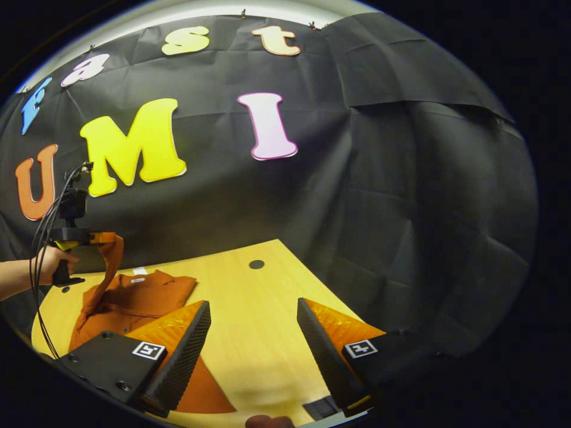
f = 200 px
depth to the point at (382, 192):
69.4 centimetres
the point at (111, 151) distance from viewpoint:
38.3 centimetres
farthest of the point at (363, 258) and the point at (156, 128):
the point at (363, 258)
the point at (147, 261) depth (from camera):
58.5 centimetres
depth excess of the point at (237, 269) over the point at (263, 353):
32.2 centimetres
